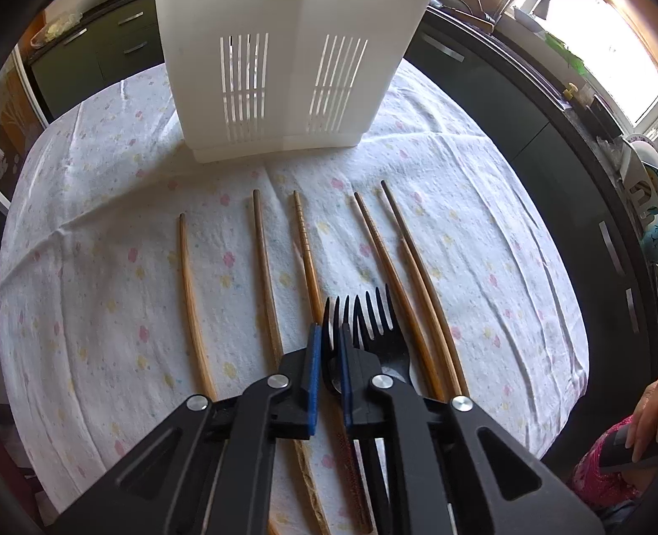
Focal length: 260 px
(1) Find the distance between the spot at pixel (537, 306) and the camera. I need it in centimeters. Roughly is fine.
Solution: About 18 cm.
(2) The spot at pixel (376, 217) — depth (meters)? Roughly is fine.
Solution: About 0.17 m.
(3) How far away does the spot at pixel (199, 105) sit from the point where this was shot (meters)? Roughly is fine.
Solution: About 0.11 m.
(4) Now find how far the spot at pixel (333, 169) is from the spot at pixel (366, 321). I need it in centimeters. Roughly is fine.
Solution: About 11 cm.
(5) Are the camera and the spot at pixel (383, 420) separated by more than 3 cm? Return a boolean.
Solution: True
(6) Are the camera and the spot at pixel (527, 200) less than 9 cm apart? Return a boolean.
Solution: False
